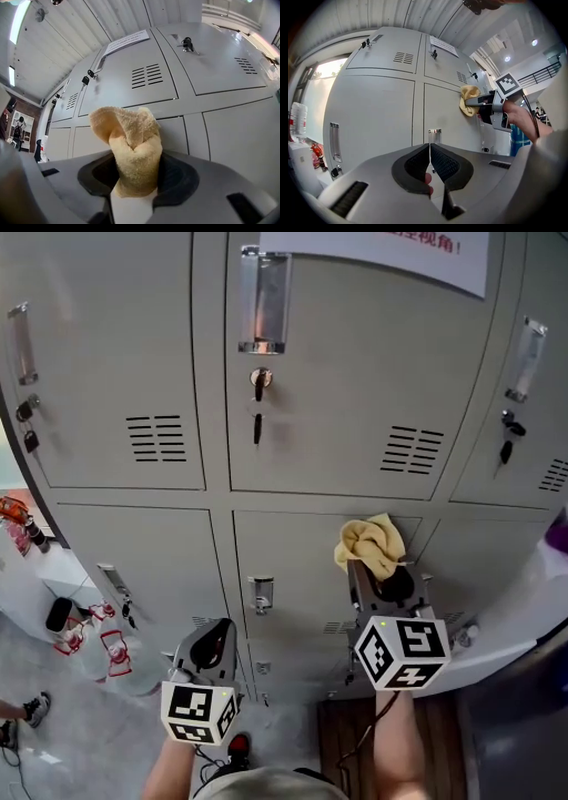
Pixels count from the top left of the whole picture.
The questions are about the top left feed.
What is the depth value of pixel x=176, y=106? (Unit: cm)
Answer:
11.8 cm
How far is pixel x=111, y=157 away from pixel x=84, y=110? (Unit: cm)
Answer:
17.9 cm
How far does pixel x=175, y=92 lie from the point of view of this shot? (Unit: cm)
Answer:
12.6 cm
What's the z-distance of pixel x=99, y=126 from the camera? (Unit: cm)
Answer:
8.8 cm
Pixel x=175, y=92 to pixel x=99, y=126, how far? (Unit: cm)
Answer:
12.7 cm
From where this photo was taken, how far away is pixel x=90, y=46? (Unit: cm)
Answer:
99.4 cm
